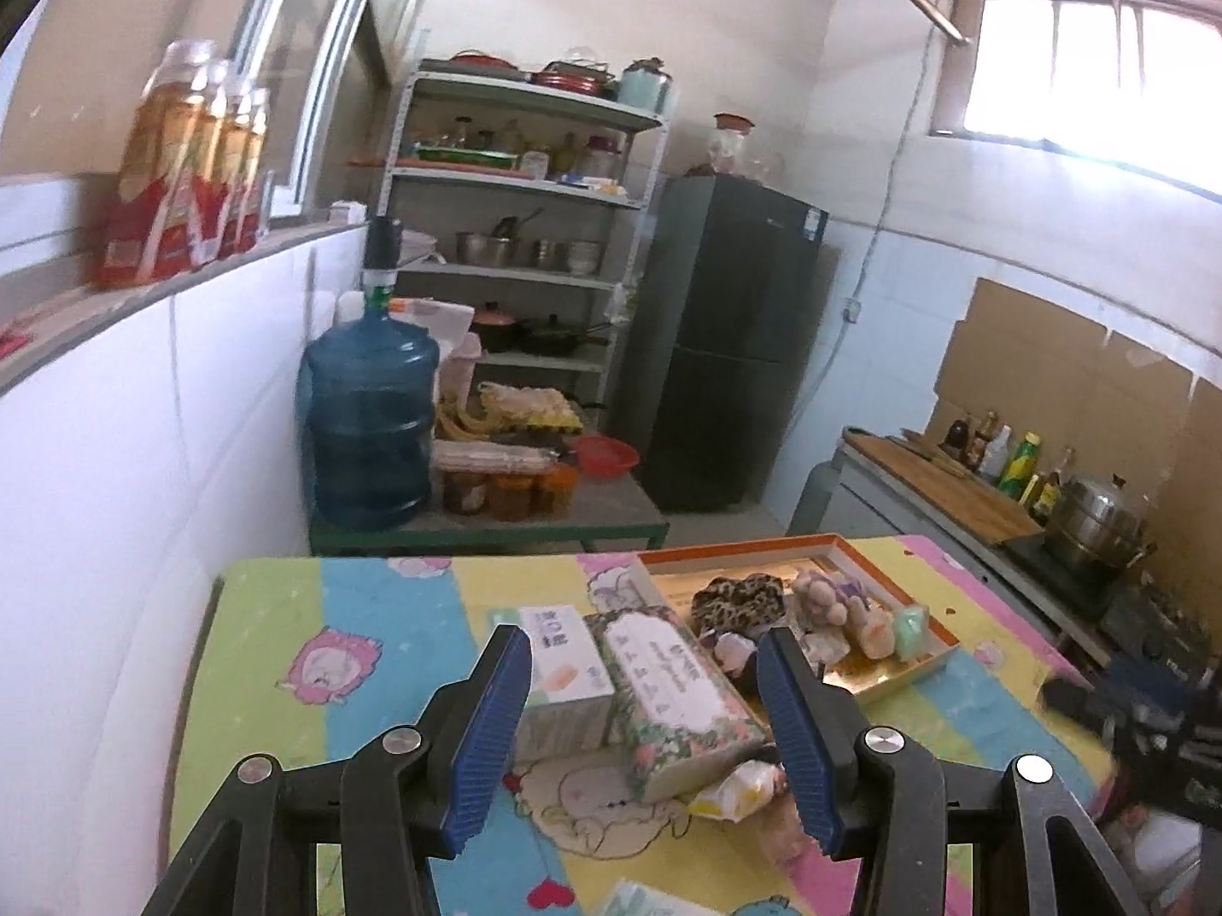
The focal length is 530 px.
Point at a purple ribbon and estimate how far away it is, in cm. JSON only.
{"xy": [839, 609], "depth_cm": 46.0}
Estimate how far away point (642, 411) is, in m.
2.249
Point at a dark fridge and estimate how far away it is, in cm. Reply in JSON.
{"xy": [727, 344], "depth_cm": 210.7}
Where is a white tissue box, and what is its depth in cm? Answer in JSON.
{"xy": [561, 681], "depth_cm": 31.1}
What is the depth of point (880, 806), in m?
0.065
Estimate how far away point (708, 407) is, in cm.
222.2
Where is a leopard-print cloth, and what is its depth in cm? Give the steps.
Location: (738, 600)
Edges: (692, 610), (783, 600)
Size in pixels = sqrt((783 - 692)^2 + (610 - 600)^2) = 92 px
True size ≈ 8.4 cm
Depth = focal length * true size / size in pixels = 530 * 8.4 / 92 = 48.4 cm
